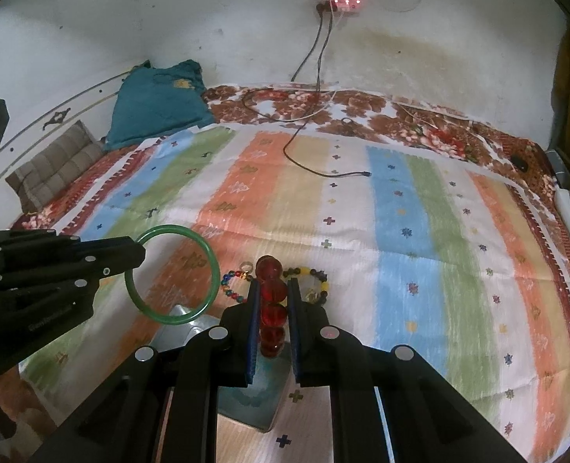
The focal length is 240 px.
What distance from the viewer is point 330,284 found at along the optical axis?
1.081 ft

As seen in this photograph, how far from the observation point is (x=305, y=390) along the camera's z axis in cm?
22.7

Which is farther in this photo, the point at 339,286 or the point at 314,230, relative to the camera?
the point at 314,230

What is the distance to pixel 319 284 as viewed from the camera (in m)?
0.330

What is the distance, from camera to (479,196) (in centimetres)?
48.7

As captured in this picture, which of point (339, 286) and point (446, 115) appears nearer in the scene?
point (339, 286)

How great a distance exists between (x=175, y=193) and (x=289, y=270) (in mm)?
303

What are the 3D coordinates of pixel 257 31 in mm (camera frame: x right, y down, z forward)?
(-106, -841, 745)

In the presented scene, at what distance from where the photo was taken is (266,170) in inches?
20.80

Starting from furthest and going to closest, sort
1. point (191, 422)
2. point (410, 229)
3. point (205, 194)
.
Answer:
point (205, 194), point (410, 229), point (191, 422)

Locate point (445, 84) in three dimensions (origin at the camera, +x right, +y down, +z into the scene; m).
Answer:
(0.664, -0.598, 0.684)

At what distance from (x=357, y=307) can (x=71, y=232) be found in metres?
0.606

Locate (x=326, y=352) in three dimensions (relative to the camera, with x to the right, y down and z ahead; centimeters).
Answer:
(1.4, 4.1, 7.3)

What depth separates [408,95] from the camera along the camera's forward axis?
0.780m

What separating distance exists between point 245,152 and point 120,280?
424mm

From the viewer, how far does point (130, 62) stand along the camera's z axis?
77.7cm

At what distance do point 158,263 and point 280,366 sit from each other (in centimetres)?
24.5

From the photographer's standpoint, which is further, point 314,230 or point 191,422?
point 314,230

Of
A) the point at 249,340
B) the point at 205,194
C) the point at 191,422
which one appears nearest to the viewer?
the point at 191,422

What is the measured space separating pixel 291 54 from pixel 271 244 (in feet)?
2.822

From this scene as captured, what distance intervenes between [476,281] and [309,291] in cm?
30.2

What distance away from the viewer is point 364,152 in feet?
1.971

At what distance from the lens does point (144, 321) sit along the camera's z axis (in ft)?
0.888
